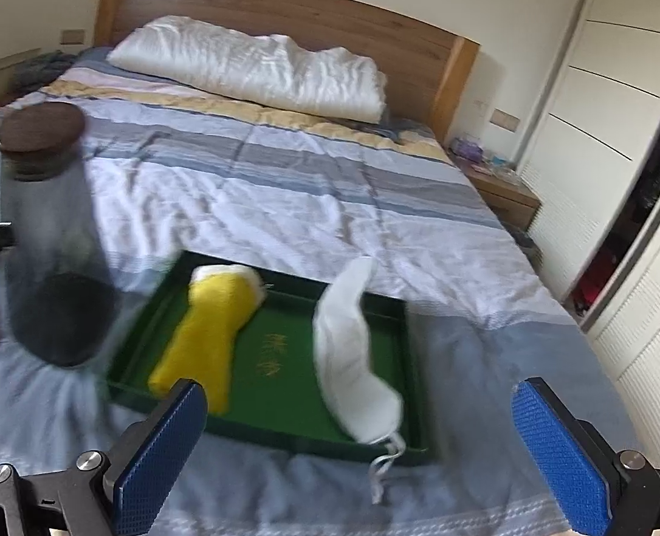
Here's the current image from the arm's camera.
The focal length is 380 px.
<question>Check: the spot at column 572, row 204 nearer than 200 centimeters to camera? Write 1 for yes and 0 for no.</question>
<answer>1</answer>
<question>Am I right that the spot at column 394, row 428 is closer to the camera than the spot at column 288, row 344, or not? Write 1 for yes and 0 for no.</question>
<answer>1</answer>
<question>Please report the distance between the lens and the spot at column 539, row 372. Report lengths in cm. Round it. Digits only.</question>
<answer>47</answer>
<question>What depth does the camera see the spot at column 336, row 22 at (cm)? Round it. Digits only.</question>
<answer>142</answer>
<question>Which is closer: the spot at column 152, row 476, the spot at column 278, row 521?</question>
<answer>spot at column 152, row 476</answer>
